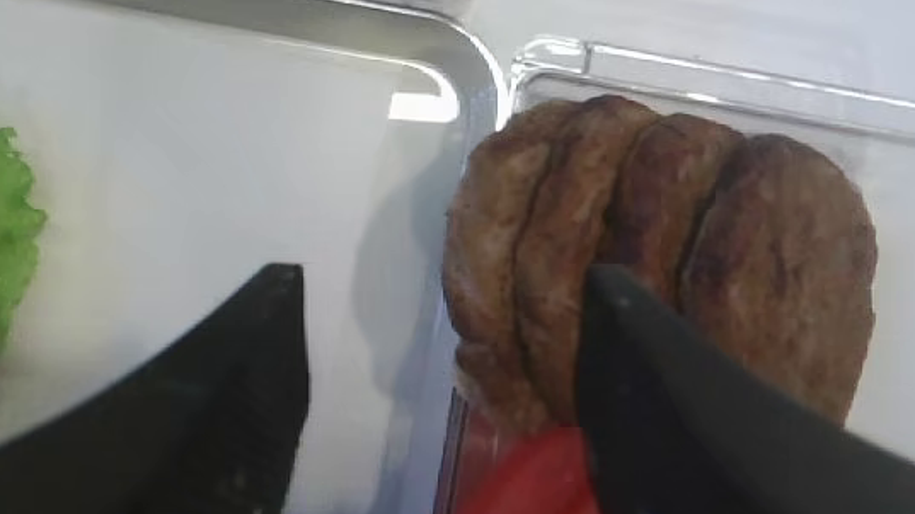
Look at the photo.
To line the gripper up with the patty at pixel column 558, row 245, it needs to move 3 cm right.
The patty at pixel column 558, row 245 has a depth from the camera of 21 cm.
